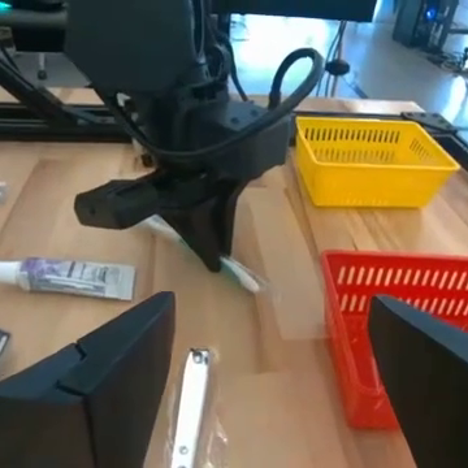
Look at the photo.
### Which side edge of the image does the small toothpaste tube at pixel [83, 278] manage to be nearer to than the white cap at pixel [5, 268], right or left? Answer in JSON.
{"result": "right"}

### If the robot turned its wrist camera as little as possible so that the small toothpaste tube at pixel [83, 278] just slipped out of view, would it turn right or left? Answer in JSON.
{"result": "right"}

